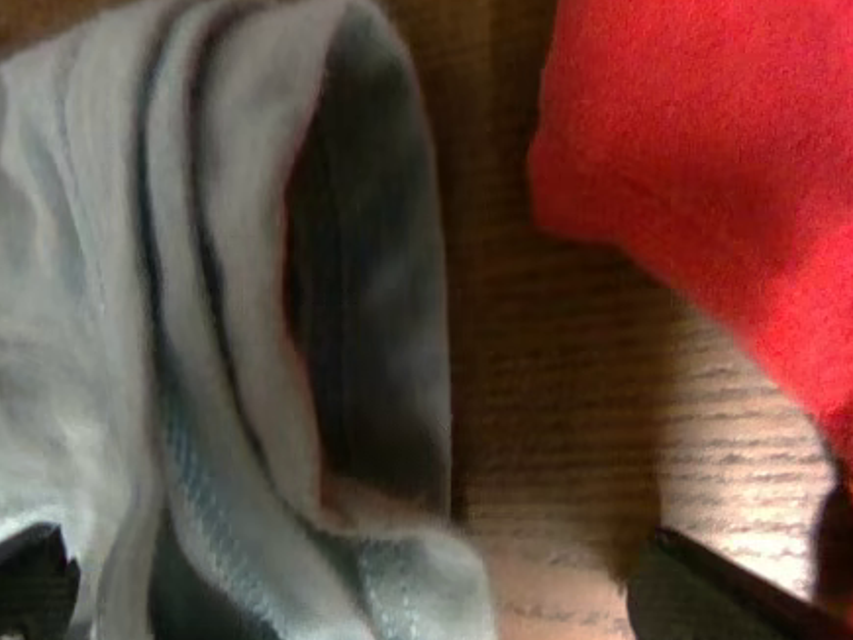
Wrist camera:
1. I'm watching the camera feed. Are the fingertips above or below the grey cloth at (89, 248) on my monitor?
In the photo, the fingertips are below the grey cloth at (89, 248).
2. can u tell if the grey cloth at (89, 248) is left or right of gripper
In the photo, the grey cloth at (89, 248) is found to the left of the gripper.
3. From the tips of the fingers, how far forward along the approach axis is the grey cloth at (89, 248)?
In the gripper's forward direction, the gap from the tips to the grey cloth at (89, 248) measures 0.7 inches.
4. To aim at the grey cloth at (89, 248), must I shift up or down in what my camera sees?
To line up on the grey cloth at (89, 248), the camera view shows the gripper should go up.
